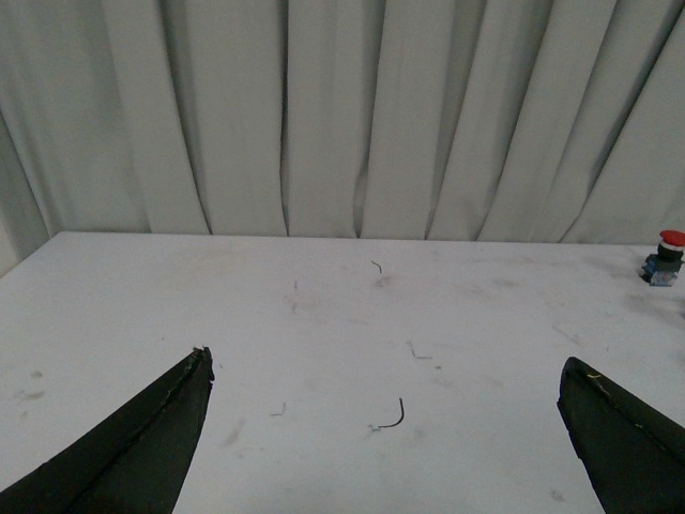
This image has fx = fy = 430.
The actual distance between the spot at pixel (594,32) and the spot at pixel (332,474) is close to five hundred sixty millimetres.
Between the spot at pixel (594,32) and the spot at pixel (192,174), the object deeper in the scene is the spot at pixel (192,174).
When the spot at pixel (332,474) and the spot at pixel (614,115) are compared by distance to the camera, the closer is the spot at pixel (332,474).
The spot at pixel (590,423) lies at roughly eighty-eight millimetres from the camera.
The depth of the spot at pixel (483,224) is six hundred eighty-seven millimetres.
